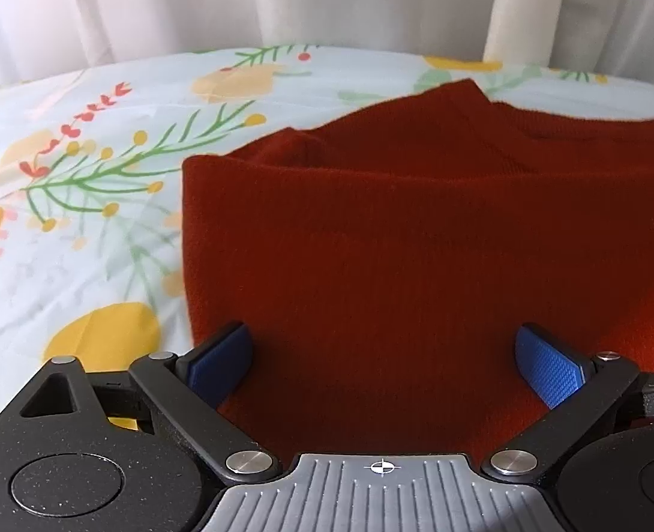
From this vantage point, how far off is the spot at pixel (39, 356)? Approximately 177 millimetres.
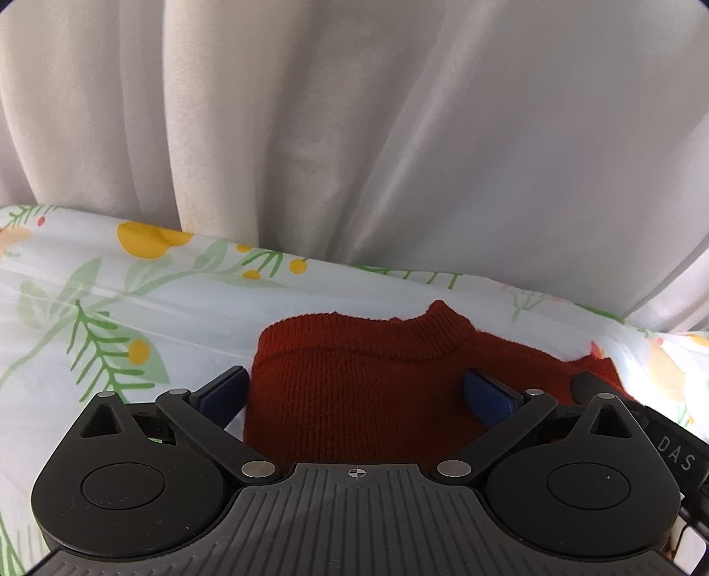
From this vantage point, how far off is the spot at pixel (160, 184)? Approximately 198 millimetres.
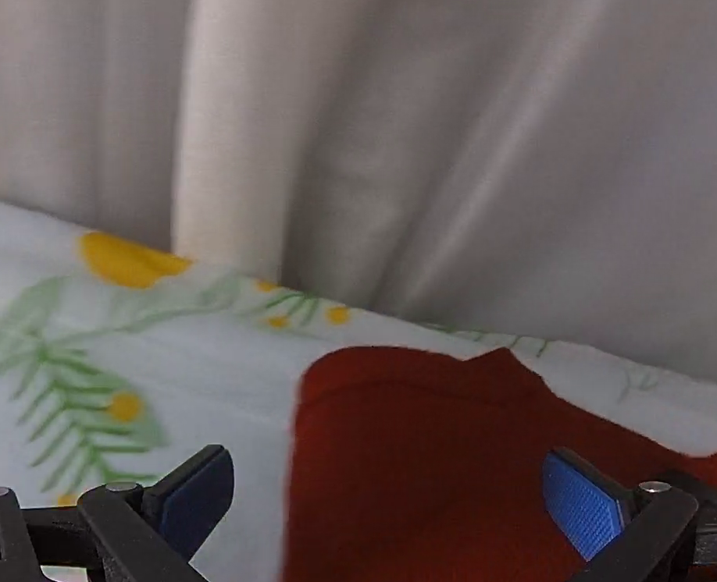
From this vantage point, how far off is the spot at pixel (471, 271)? Approximately 317 millimetres.
